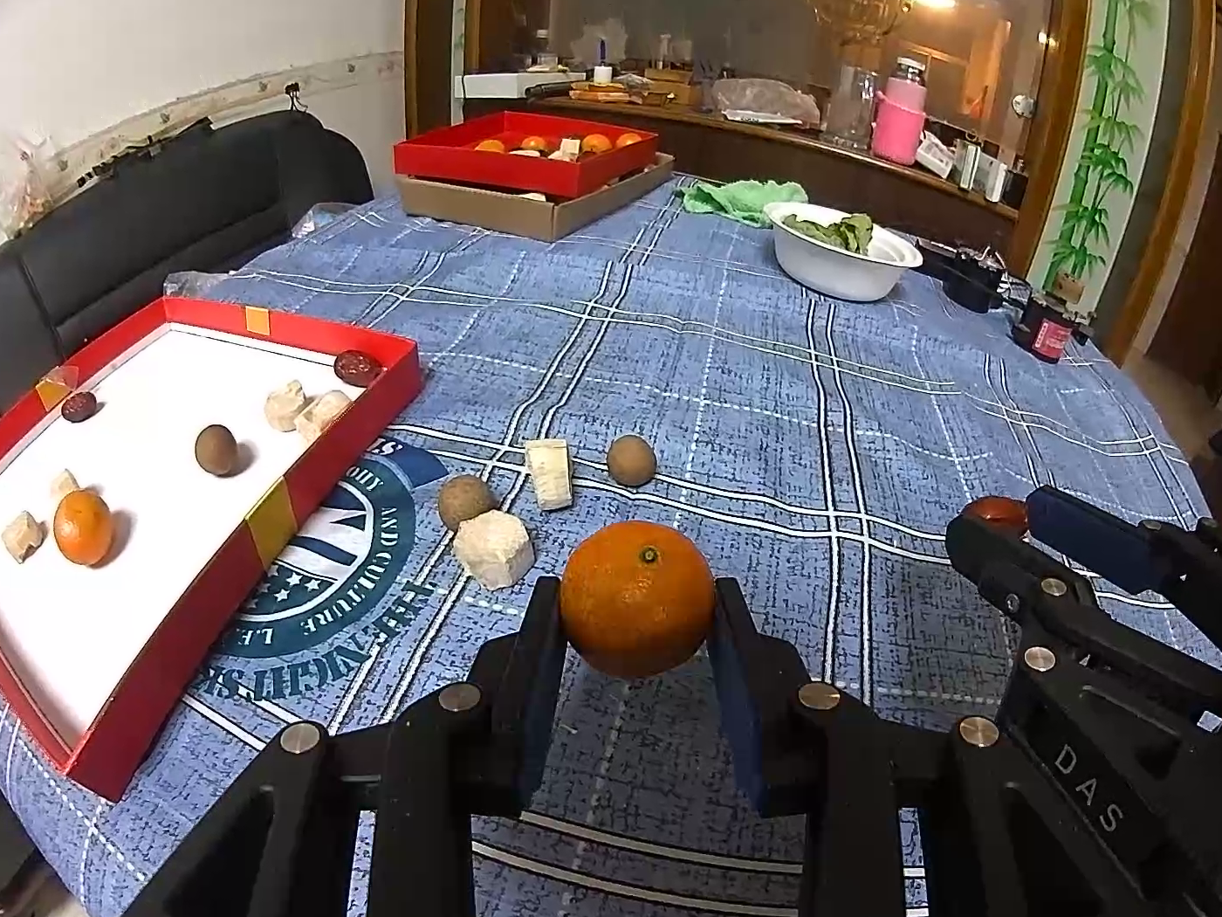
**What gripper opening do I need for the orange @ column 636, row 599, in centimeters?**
approx. 3.2 centimeters

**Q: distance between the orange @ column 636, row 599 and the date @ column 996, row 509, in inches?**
approx. 4.6 inches

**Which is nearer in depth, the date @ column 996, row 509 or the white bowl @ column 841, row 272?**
the date

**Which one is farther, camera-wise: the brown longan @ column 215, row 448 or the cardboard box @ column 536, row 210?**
the cardboard box

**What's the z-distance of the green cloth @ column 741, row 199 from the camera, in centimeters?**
approx. 57.1 centimeters

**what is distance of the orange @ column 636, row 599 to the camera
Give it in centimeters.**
approx. 10.2 centimeters

